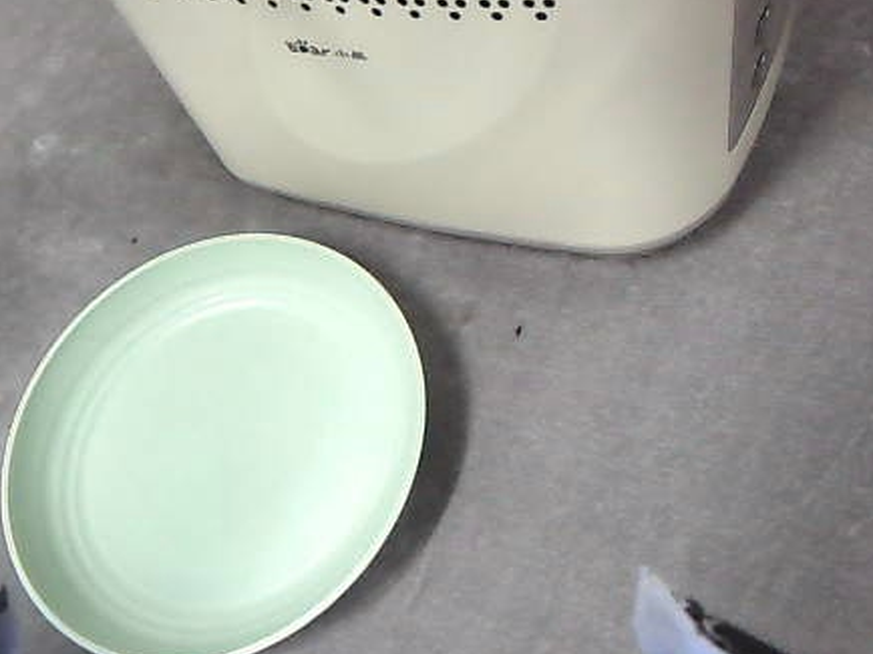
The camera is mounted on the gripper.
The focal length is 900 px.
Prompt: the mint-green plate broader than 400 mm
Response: No

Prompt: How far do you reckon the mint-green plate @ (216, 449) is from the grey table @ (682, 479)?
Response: About 196 mm

